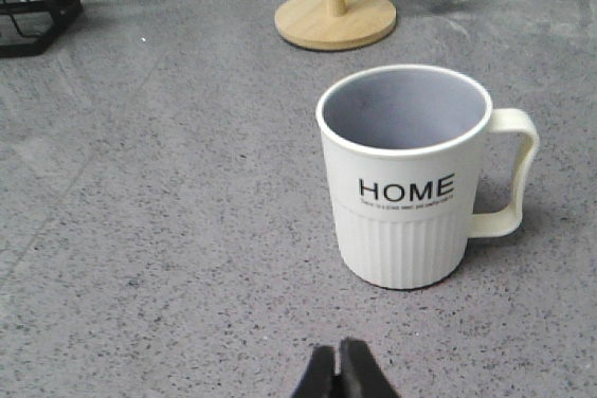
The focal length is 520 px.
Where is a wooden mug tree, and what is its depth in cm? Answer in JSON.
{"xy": [328, 25], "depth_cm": 52.4}
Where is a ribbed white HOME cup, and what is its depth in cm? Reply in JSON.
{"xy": [405, 127], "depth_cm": 30.2}
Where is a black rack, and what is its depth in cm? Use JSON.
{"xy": [38, 21], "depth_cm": 60.6}
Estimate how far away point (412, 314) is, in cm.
28.1
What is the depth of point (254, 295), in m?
0.297
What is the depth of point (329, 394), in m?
0.090
